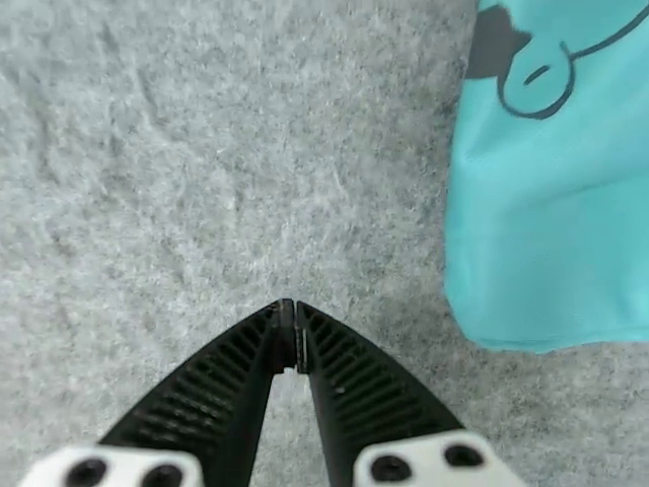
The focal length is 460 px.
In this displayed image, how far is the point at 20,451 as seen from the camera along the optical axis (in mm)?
212

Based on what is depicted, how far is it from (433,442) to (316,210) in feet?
0.393

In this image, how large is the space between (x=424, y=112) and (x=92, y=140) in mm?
127

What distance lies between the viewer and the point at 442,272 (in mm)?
198

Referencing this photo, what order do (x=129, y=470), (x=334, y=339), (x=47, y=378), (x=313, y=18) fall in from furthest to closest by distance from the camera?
1. (x=47, y=378)
2. (x=313, y=18)
3. (x=334, y=339)
4. (x=129, y=470)

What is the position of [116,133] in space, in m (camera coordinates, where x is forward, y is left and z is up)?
(0.176, 0.074, 0.040)

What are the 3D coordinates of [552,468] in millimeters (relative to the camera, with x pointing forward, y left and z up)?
(229, -119, -114)

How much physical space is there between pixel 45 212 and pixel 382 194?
133 millimetres

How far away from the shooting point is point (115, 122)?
0.575 feet

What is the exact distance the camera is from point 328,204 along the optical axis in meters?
0.186

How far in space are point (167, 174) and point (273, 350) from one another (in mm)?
93

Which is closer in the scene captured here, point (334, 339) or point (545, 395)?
point (334, 339)

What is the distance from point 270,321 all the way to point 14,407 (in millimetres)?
156

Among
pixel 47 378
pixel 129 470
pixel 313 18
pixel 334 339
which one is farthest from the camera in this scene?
pixel 47 378

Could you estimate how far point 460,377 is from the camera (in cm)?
21.3

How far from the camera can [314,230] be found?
18.9 centimetres

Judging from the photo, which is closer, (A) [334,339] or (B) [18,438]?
(A) [334,339]

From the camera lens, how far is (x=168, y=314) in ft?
0.642

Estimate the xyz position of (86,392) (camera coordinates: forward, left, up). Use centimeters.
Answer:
(20.4, 9.9, -6.8)

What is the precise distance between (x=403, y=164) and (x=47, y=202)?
0.459 ft

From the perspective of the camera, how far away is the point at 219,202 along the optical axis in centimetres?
18.3

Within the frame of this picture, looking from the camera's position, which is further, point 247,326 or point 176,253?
point 176,253

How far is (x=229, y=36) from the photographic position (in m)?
0.168
